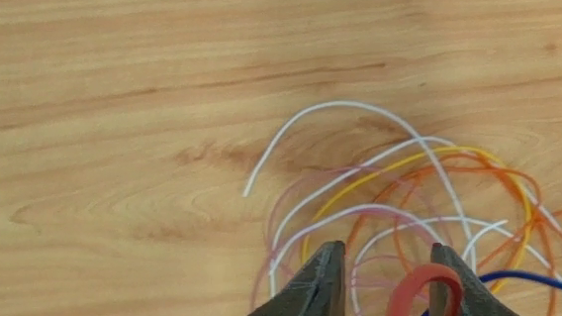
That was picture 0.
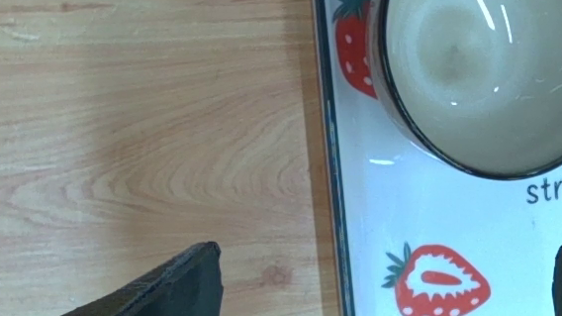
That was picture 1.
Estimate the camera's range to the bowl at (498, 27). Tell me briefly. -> Roughly 0.331 meters.
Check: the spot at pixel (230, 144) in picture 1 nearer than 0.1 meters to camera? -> No.
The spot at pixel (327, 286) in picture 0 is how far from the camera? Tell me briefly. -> 0.113 meters.
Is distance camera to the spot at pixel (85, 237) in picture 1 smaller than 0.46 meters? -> Yes.
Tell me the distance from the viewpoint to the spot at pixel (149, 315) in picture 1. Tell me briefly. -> Its depth is about 0.108 meters.
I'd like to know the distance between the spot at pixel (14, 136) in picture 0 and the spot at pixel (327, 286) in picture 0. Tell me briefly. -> Straight line: 0.278 meters.
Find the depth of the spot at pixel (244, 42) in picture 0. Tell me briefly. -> The depth is 0.363 meters.
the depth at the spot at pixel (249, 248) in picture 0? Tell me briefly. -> Its depth is about 0.339 meters.
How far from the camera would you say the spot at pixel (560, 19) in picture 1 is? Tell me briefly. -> Roughly 0.310 meters from the viewpoint.
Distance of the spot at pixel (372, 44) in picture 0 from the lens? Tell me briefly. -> Estimated at 0.363 meters.
